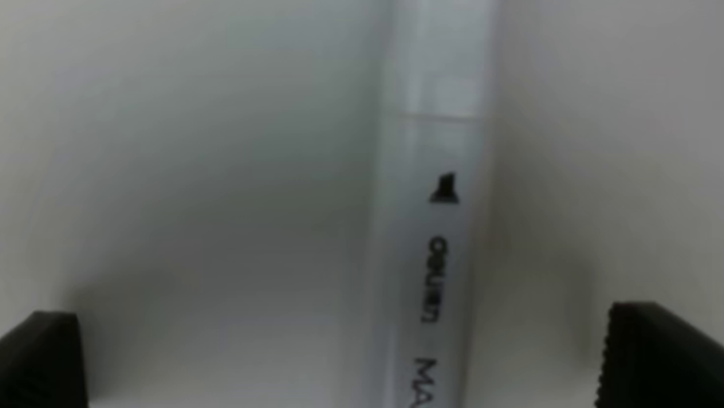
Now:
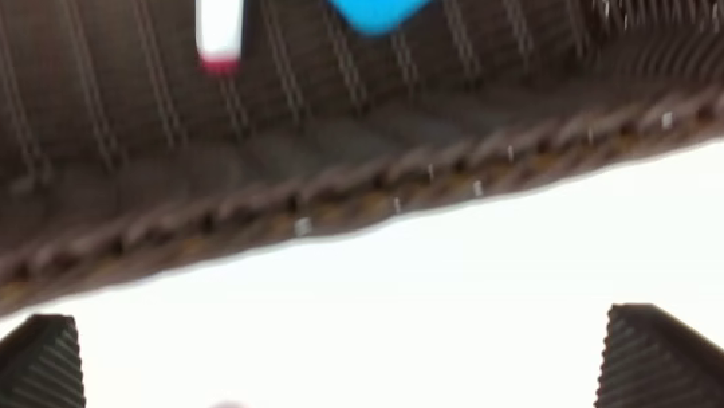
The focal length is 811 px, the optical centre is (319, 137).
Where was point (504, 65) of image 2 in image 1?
out of view
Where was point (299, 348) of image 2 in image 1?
out of view
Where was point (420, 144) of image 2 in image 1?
out of view
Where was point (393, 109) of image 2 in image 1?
out of view
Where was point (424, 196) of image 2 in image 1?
out of view
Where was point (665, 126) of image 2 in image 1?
out of view
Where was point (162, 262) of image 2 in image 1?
out of view
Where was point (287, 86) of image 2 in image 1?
out of view
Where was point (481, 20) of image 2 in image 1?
out of view
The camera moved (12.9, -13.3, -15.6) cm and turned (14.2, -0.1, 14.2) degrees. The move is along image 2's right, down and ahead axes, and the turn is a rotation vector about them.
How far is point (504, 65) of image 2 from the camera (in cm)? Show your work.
In image 1: out of view, so can't triangulate
Depth: about 28.5 cm
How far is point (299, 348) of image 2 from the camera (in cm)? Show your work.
In image 1: out of view, so can't triangulate
Depth: about 28.3 cm
